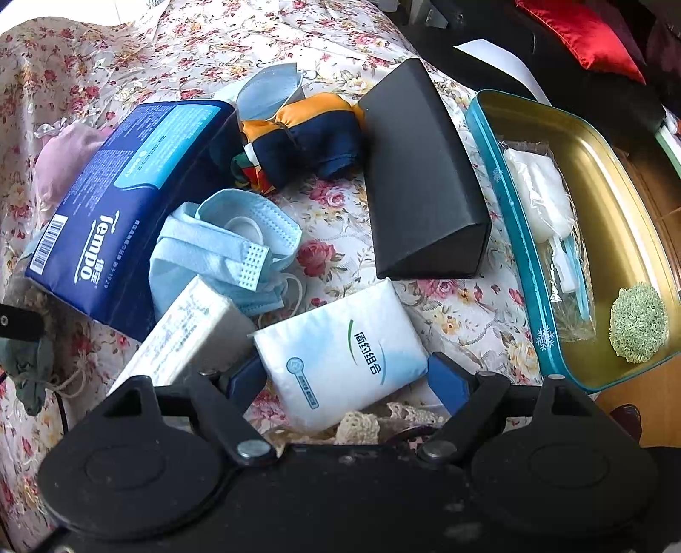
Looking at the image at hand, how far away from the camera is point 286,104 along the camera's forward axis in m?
0.201

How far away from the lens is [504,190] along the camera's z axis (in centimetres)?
21.5

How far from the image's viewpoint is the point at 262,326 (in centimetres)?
16.5

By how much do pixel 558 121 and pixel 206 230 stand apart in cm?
38.0

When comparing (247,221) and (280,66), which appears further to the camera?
(280,66)

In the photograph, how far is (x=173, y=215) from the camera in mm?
142

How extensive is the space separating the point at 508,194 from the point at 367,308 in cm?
15.2

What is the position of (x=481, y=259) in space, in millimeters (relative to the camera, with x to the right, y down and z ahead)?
(74, -12, 164)

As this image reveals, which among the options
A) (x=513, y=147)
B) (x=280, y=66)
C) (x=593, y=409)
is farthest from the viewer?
(x=513, y=147)

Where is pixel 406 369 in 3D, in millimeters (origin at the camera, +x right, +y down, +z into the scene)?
(26, 39, 136)

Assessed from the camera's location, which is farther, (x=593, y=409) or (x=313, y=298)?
(x=313, y=298)

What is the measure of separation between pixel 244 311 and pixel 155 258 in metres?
0.050

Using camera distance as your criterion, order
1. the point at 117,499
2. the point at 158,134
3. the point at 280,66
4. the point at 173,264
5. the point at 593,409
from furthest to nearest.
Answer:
the point at 280,66, the point at 158,134, the point at 173,264, the point at 593,409, the point at 117,499

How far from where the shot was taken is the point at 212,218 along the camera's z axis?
0.481ft

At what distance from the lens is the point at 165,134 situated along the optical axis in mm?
151

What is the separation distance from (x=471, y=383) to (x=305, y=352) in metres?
0.066

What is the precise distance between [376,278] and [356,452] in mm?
127

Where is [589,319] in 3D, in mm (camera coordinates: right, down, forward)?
(188, 29, 192)

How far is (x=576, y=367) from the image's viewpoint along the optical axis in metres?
0.180

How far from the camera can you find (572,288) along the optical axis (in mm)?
189

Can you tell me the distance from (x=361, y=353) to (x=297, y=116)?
0.147 m

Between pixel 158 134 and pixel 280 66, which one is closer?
pixel 158 134

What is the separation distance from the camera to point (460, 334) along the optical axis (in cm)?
17.1
